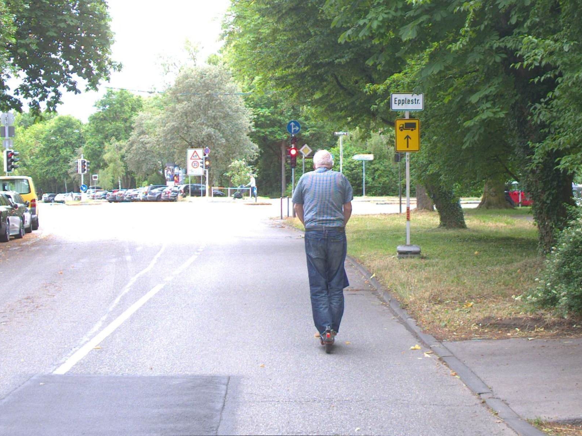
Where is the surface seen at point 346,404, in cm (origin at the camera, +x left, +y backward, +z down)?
(-40, -902, 134)

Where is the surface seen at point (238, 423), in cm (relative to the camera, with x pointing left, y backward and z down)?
(35, -828, 136)

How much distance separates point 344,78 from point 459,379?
25.0m

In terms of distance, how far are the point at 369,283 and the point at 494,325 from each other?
7345mm

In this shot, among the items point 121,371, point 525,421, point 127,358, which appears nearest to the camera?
point 525,421

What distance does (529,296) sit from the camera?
50.1ft

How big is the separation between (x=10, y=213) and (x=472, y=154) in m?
14.9

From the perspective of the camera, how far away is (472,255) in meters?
23.2

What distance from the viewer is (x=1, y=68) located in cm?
2499

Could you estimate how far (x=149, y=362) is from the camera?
1104 centimetres

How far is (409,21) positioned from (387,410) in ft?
32.4

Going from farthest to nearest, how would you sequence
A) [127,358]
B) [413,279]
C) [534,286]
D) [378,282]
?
[378,282], [413,279], [534,286], [127,358]

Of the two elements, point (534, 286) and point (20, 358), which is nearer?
point (20, 358)

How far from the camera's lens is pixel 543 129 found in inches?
706

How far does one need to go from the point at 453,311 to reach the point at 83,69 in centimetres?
2008

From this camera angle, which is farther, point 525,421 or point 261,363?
point 261,363

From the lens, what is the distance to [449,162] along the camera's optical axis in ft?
82.1

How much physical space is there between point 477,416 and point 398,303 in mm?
7962

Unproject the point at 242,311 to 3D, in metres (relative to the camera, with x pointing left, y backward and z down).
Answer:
(0.60, -15.51, 1.15)

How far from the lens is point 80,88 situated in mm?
32187

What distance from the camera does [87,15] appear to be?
32.0 metres

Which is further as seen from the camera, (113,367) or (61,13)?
(61,13)

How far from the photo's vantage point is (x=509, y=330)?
12745 millimetres
